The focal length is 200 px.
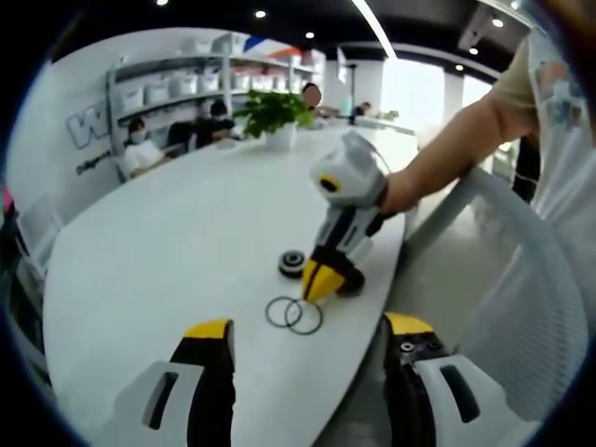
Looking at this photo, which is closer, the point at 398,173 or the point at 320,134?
the point at 398,173

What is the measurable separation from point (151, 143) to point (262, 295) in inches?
78.58

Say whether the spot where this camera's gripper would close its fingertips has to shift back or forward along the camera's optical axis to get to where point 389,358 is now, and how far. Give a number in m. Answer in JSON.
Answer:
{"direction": "back", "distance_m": 0.046}

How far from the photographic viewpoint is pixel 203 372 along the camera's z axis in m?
0.054

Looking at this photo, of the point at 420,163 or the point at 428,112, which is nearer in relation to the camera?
the point at 420,163

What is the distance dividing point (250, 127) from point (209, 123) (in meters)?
1.434

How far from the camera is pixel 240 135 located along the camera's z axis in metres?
1.124

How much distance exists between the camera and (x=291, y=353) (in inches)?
7.20

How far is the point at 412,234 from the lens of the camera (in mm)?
323

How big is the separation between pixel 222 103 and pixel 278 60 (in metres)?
1.781

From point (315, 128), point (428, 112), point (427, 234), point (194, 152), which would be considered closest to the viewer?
point (427, 234)

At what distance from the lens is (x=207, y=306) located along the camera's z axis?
226 mm

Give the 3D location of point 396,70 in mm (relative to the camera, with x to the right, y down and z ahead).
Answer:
(2165, -3727, 3144)

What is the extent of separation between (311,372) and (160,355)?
7.25 inches

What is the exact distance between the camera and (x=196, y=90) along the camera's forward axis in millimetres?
1592

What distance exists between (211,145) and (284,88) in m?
2.544

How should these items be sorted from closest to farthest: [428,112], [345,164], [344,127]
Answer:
[345,164]
[344,127]
[428,112]

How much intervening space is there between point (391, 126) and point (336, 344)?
3.416 m

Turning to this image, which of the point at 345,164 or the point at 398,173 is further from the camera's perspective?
the point at 398,173

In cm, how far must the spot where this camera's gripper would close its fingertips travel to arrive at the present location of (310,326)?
11.0

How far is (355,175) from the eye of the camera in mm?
197

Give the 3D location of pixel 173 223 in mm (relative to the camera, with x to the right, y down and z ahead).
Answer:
(-304, -14, 390)

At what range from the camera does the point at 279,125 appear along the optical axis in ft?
2.482

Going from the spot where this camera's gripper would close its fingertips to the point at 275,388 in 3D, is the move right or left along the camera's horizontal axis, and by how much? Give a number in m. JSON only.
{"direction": "left", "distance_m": 0.032}

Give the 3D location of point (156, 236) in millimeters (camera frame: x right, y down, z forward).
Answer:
(-326, 16, 350)

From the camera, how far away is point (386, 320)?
9.7cm

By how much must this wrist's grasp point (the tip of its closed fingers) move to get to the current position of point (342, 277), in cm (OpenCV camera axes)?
(3.9, -0.4, 9.6)
